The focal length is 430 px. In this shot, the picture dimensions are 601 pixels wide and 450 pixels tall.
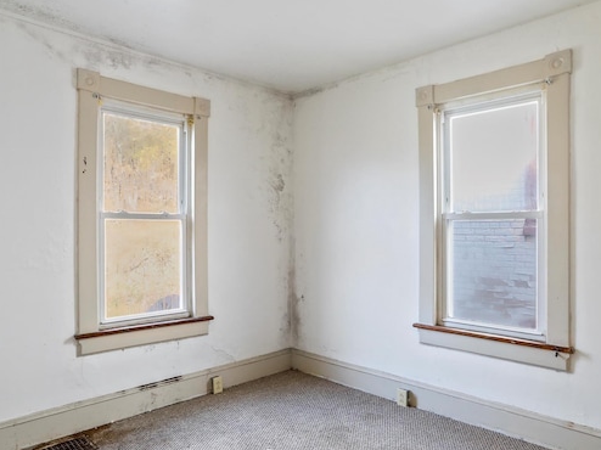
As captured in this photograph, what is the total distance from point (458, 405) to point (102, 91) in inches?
126

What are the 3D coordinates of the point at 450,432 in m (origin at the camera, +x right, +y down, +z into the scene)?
(0.96, 1.33, 2.67)

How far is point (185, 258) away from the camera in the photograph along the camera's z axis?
3343 millimetres

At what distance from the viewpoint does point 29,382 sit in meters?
2.55

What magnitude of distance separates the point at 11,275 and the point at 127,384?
3.43 feet

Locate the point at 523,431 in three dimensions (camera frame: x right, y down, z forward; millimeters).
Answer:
(1364, 1261, 2545)

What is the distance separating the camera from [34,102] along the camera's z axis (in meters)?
2.62

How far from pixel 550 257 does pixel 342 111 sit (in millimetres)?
1989

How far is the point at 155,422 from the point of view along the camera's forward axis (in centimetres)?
285

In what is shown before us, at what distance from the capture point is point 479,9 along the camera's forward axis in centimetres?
249

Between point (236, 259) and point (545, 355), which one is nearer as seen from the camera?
point (545, 355)

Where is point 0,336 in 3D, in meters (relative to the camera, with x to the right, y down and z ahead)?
(-1.73, 0.64, 2.47)

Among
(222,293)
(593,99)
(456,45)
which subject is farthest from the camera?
(222,293)

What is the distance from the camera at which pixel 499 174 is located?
2.78m

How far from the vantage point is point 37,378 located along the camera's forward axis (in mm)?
2579

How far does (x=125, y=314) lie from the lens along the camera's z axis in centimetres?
302

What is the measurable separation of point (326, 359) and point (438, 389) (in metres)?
1.05

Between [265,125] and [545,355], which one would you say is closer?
[545,355]

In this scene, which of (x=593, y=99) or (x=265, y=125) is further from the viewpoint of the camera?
(x=265, y=125)

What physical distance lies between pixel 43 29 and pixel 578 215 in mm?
3367

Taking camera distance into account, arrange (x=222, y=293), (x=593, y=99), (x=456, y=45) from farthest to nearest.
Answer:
1. (x=222, y=293)
2. (x=456, y=45)
3. (x=593, y=99)

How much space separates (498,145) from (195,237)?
2276mm

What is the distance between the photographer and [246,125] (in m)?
3.74
